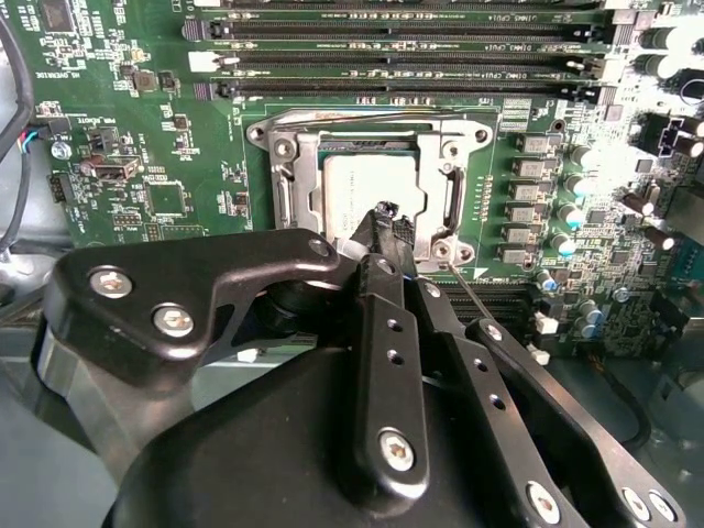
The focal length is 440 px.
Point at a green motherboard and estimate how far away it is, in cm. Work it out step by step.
Pixel: (167, 96)
Edge pixels: (48, 177), (694, 177)
Span in the image = 694 − 48 = 646 px
True span ≈ 28.4 cm
Depth = focal length × true span ÷ span in the image = 440 × 28.4 ÷ 646 = 19.3 cm
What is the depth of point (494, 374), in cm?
9.2
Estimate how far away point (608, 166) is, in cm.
18.8
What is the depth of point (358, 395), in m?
0.07
